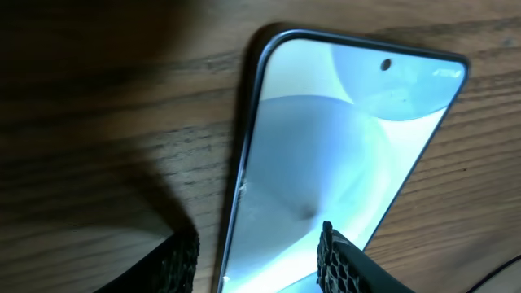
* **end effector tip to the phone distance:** 6 cm
